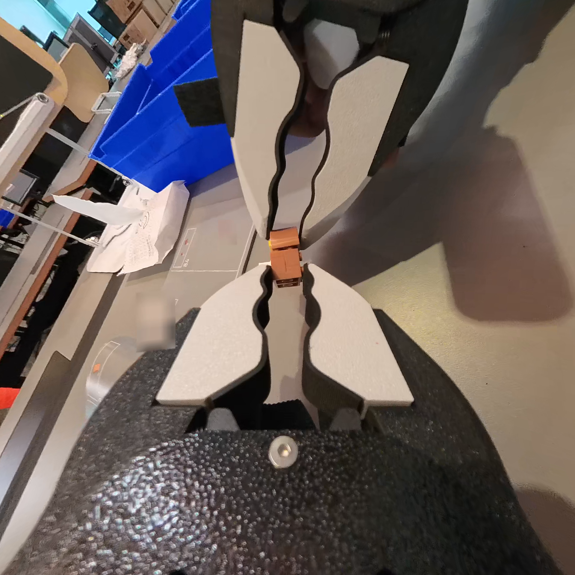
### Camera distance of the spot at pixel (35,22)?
Roughly 463.6 centimeters from the viewpoint.

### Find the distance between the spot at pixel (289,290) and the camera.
About 19.8 centimeters from the camera.

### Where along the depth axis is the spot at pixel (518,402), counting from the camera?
That's 10.8 centimeters.

